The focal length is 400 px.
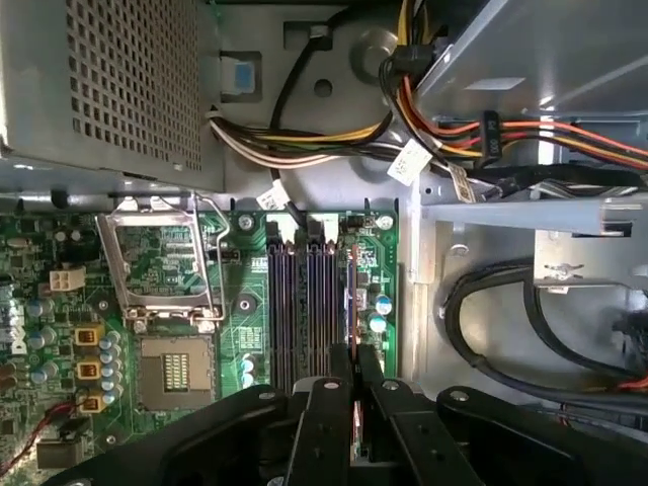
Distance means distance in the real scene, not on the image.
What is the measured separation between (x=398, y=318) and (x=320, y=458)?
15.1 centimetres

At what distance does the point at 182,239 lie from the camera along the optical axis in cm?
20.7

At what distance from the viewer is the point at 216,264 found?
7.95 inches

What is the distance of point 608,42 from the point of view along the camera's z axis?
0.111 m

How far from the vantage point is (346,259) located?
209mm

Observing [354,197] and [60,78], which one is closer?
[60,78]

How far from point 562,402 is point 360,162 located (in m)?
0.172

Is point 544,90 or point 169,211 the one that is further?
point 169,211

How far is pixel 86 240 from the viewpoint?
0.204 meters

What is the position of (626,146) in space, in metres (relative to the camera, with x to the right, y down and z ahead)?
(0.144, -0.048, 0.189)

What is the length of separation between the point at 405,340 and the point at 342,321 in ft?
0.140

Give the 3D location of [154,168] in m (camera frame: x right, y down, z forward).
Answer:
(-0.053, -0.025, 0.125)

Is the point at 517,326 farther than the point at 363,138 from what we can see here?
Yes

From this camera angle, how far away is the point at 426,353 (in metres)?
0.232

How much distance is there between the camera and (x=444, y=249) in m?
0.225

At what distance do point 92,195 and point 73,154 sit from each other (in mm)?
150

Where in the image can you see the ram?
[351, 305]

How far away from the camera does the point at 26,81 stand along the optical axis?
0.068m

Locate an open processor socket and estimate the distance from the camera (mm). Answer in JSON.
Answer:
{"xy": [177, 370], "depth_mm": 213}

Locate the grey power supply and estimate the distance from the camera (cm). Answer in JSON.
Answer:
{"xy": [102, 82], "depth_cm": 9.5}
